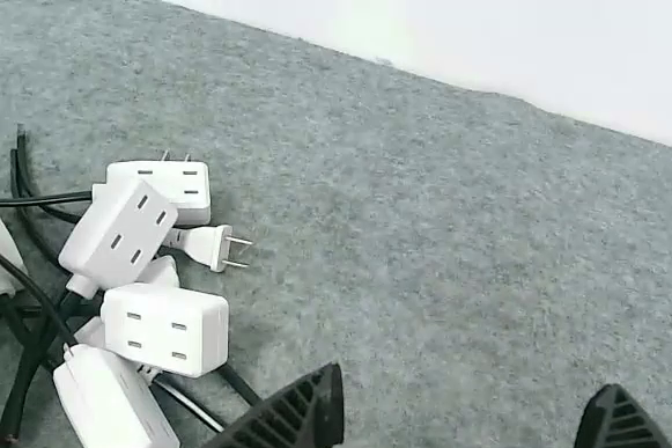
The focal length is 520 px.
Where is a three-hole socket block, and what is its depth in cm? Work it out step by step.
Location: (118, 233)
Opposite edges: (82, 285), (153, 188)
Apparent span = sqrt((153 - 82)**2 + (285 - 188)**2) = 120 px
Actual span ~ 5.3 cm
Depth = focal length * actual span / apparent span = 520 * 5.3 / 120 = 23.0 cm
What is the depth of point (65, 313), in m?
0.23
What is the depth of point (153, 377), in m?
0.23
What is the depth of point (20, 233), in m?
0.27
